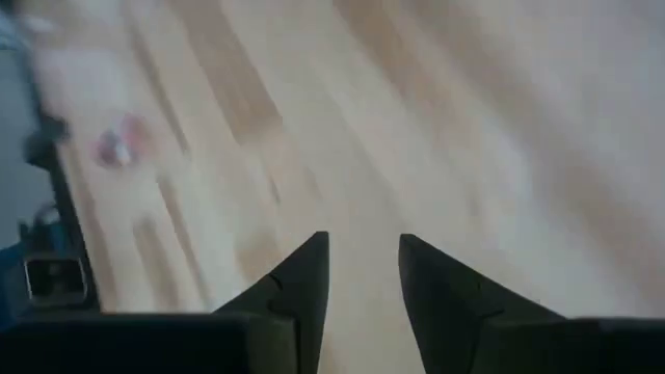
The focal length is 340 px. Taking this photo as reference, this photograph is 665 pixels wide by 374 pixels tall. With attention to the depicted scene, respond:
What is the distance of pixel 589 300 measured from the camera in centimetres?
20.2

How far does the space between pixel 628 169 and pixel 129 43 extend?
1.422ft

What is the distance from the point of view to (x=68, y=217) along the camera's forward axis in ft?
1.093

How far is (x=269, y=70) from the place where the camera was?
0.290m

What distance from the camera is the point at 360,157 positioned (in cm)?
25.7

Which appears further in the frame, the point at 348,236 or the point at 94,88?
the point at 94,88

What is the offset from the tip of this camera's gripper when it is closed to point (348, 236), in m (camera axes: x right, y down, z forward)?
(0.000, 0.015, 0.142)

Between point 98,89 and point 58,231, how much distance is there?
14.6 cm

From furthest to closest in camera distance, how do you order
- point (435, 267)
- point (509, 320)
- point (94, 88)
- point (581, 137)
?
point (94, 88) → point (581, 137) → point (435, 267) → point (509, 320)

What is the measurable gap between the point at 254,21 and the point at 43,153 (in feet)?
0.880

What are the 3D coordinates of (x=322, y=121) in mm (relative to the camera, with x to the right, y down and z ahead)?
(-9, -55, 270)

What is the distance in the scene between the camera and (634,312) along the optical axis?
195 millimetres

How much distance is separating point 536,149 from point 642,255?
0.276ft

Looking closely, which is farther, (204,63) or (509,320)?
(204,63)

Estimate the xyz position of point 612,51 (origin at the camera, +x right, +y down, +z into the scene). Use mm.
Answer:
(179, -89, 216)

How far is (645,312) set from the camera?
193 mm

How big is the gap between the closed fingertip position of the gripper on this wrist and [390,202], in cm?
14.0

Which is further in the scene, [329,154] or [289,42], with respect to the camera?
[289,42]

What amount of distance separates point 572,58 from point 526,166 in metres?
0.078

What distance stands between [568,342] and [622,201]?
22.2 cm

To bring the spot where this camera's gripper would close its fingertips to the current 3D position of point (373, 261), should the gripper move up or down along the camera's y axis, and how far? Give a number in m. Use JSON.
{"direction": "down", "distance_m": 0.032}

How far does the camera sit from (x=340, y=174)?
259 millimetres

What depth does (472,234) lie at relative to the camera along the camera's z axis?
226mm

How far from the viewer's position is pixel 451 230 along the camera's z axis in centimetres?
23.1

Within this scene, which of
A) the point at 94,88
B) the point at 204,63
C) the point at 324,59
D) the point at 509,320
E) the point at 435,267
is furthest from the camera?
the point at 94,88

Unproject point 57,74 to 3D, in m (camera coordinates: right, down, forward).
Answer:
(-0.302, -0.127, 0.369)

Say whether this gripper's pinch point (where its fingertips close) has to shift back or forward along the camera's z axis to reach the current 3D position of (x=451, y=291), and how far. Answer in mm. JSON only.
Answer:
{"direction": "back", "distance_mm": 42}
